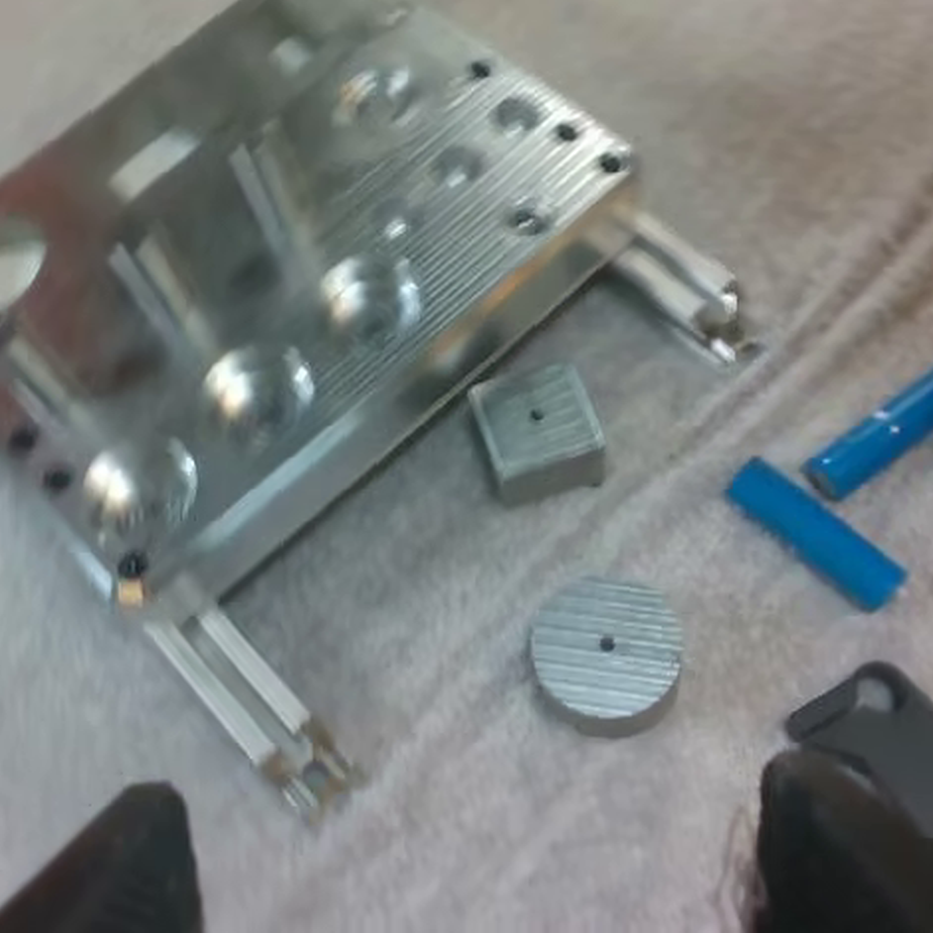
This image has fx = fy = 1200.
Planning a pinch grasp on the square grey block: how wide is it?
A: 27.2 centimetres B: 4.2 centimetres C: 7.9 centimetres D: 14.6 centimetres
B
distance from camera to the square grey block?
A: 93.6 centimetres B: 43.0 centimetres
B
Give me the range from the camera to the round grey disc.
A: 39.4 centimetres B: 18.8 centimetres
A
